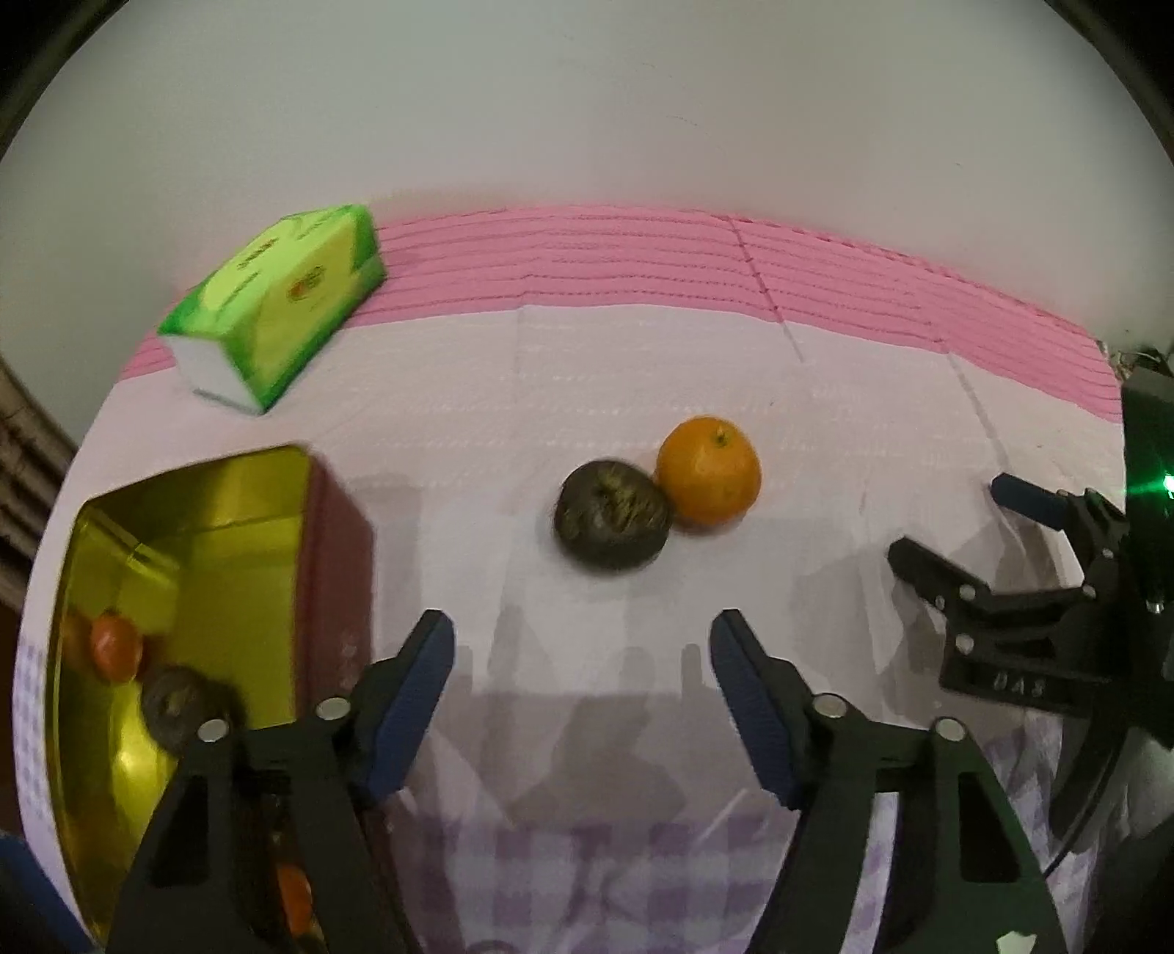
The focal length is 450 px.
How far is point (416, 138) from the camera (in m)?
0.250
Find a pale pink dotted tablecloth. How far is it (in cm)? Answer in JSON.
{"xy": [514, 382], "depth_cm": 21.0}
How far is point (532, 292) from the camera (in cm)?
24.9
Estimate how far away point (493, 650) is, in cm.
14.7
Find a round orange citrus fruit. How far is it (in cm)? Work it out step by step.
Location: (709, 470)
Edges: (684, 421), (732, 521)
Apparent size = √((732 − 684)² + (521 − 421)²) = 111 px
Actual size ≈ 4.0 cm
Distance = focal length × actual size ÷ apparent size = 450 × 4.0 ÷ 111 = 16.2 cm
